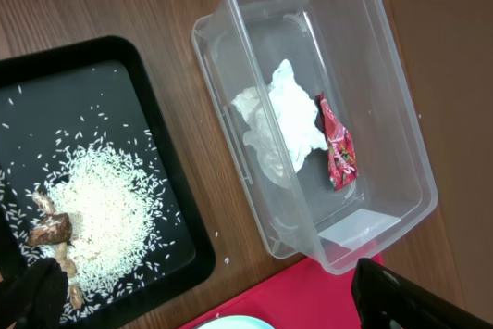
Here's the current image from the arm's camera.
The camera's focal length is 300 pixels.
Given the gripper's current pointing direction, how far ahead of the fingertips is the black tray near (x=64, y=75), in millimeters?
Roughly 254 mm.
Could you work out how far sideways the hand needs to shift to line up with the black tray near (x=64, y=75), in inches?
6.0 in left.
